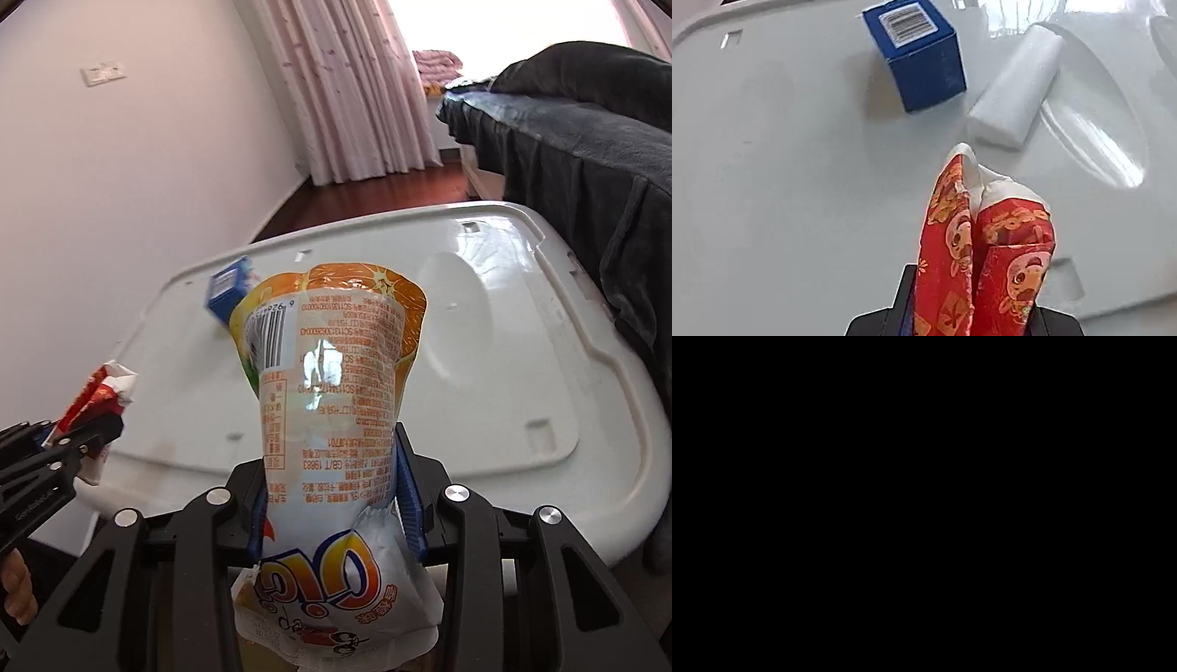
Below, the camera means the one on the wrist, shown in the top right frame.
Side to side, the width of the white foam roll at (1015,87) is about three centimetres.
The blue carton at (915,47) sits twenty-seven centimetres from the camera.
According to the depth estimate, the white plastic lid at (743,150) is twenty-eight centimetres from the camera.
